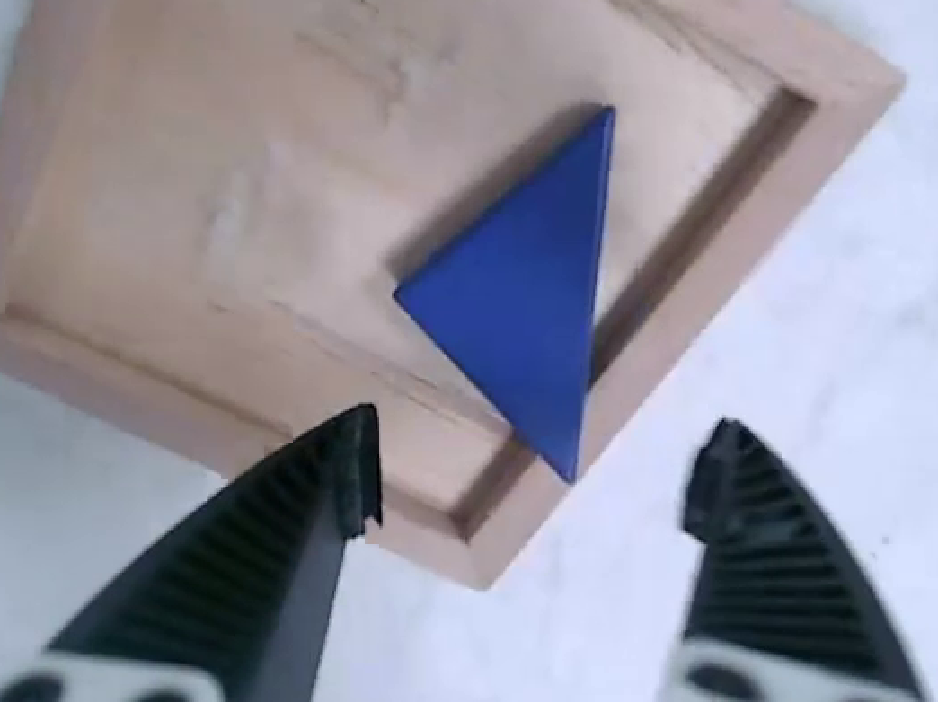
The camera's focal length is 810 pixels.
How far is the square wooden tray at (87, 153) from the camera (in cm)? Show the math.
Physical size ≈ 12.4 cm
Edge pixels: (32, 2), (713, 315)
Size in the image = √((713 − 32)² + (315 − 2)²) = 749 px
Depth = focal length × physical size / size in the image = 810 × 12.4 / 749 = 13.4 cm
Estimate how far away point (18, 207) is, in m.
0.14
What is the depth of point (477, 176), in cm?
13.7
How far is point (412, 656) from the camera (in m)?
0.20
